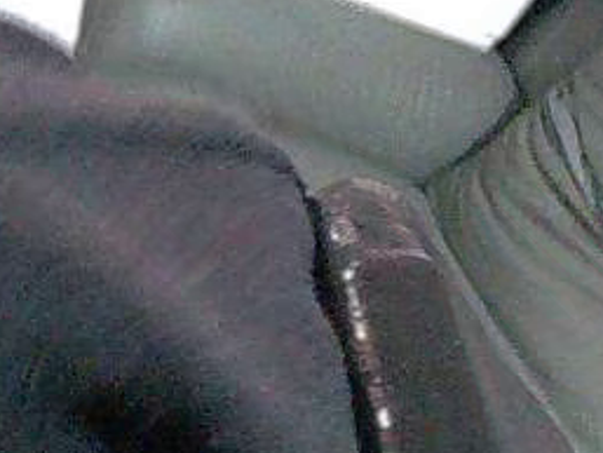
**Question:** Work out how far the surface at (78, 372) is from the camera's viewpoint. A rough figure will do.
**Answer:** ~6 centimeters

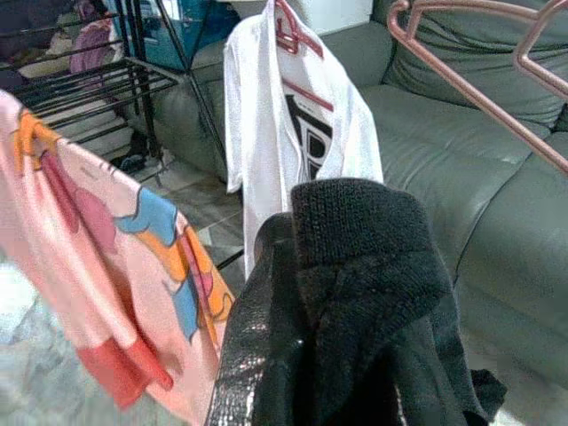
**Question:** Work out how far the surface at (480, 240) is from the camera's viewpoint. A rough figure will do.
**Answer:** ~66 centimeters

